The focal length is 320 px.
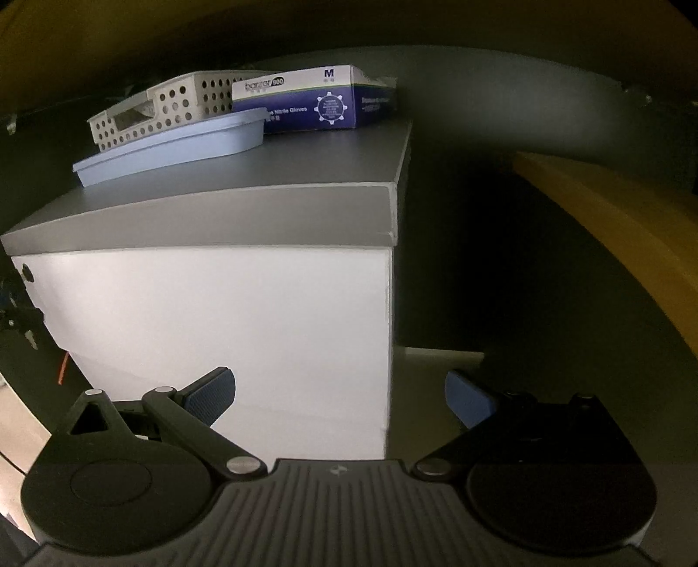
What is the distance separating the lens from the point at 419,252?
25.33 inches

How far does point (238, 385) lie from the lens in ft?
0.685

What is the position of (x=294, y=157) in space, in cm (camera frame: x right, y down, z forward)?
(-2.5, -7.3, 16.4)

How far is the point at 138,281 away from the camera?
6.75 inches

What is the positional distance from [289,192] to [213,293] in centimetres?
7.5

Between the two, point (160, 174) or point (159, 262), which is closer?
point (159, 262)

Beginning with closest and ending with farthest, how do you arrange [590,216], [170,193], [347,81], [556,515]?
[556,515]
[170,193]
[590,216]
[347,81]

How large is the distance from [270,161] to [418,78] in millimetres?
449

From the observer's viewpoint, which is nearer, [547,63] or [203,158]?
[203,158]

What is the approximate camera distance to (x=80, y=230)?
0.511 feet

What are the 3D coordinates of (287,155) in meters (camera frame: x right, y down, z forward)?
(-0.030, -0.078, 0.171)

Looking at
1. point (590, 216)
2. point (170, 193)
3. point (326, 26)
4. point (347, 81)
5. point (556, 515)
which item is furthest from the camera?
point (326, 26)

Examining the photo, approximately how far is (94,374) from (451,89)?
2.210 feet

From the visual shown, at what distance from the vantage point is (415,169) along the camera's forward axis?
0.552m

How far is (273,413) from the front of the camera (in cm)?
22.1

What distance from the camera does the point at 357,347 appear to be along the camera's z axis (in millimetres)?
160

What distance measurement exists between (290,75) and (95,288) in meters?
0.241

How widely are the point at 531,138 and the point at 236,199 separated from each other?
55.6 cm

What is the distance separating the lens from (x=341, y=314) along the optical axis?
0.149m

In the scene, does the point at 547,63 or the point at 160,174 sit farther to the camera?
the point at 547,63

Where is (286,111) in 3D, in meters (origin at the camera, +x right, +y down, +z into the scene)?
(-0.050, -0.167, 0.262)

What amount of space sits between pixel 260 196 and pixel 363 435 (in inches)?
6.82

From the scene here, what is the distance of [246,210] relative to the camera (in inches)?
4.96
